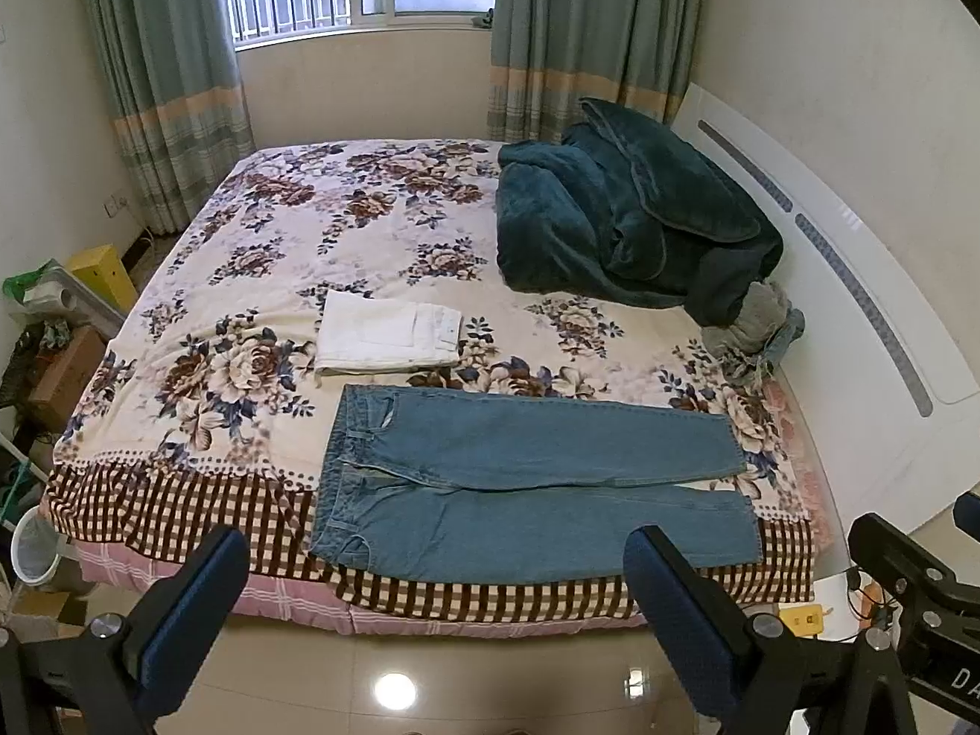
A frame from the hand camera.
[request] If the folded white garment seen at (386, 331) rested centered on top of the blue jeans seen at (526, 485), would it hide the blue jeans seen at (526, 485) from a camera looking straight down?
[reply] no
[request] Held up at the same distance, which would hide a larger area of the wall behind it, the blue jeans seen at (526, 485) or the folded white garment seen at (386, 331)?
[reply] the blue jeans
